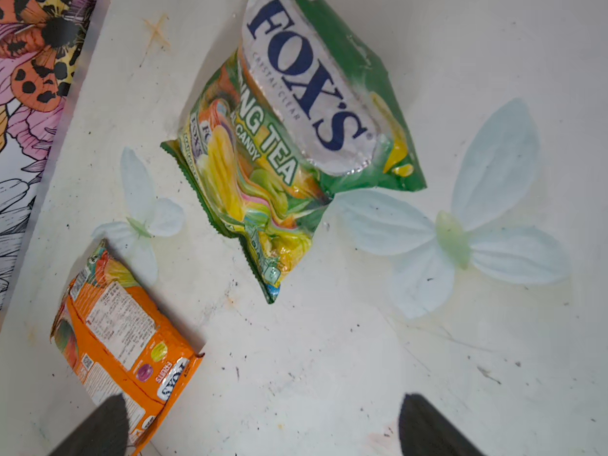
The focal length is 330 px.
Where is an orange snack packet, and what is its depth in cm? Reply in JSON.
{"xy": [124, 350], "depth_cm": 28.4}
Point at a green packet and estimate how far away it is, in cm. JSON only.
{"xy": [293, 132], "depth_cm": 13.8}
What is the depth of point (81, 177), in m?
0.312
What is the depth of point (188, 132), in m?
0.213
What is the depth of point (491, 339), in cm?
18.3
